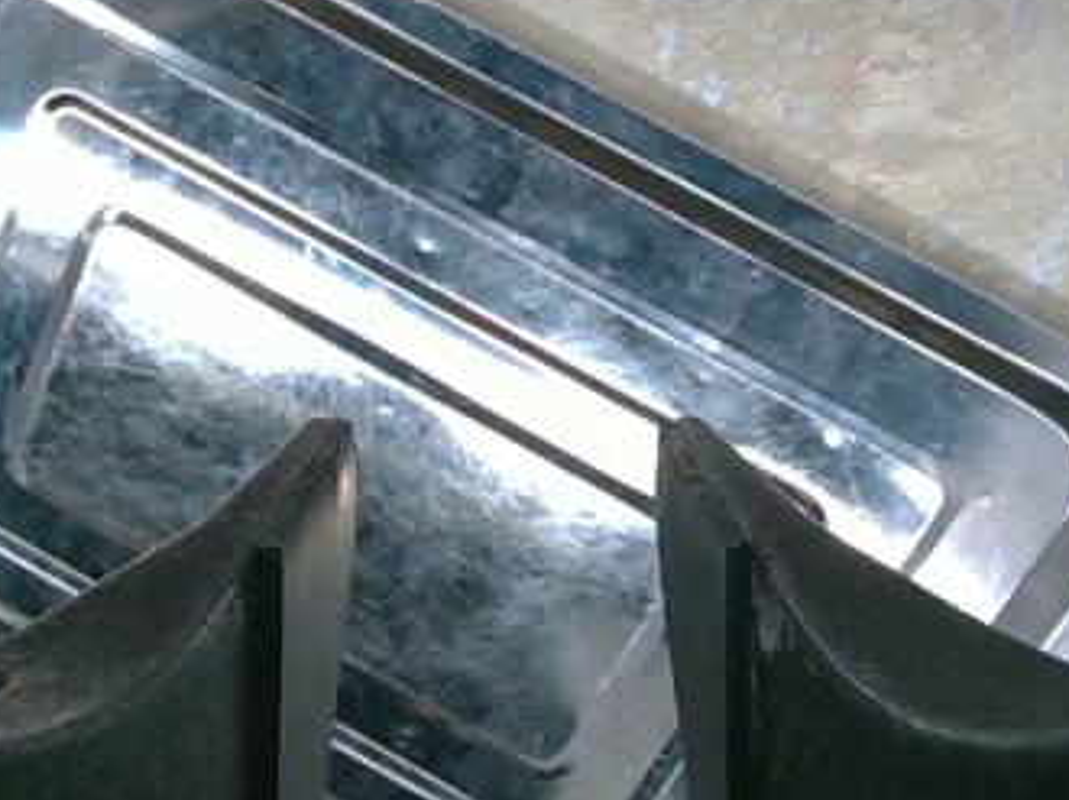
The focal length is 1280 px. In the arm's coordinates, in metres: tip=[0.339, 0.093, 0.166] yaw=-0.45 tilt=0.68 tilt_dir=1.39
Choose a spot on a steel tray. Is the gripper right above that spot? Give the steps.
Steel tray: at (127, 189)
Going straight down, the gripper lands at: (650, 217)
Offset right in the image: about -0.132 m
Offset up in the image: about 0.002 m
Image right, in the arm's axes = (cos(yaw), sin(yaw)) = (cos(-0.45), sin(-0.45)) = (0.900, -0.435)
Image up, in the arm's axes = (-sin(yaw), cos(yaw)) = (0.435, 0.900)
Move = offset right * image right + offset up * image up = -0.132 * (0.900, -0.435) + 0.002 * (0.435, 0.900) = (-0.118, 0.059) m
Target = tip + move = (0.339, 0.093) + (-0.118, 0.059) = (0.221, 0.152) m
Length of the move = sqrt((-0.118)^2 + 0.059^2) = 0.132 m
Lined up (within 0.02 m)? 0.132 >= 0.02, so no
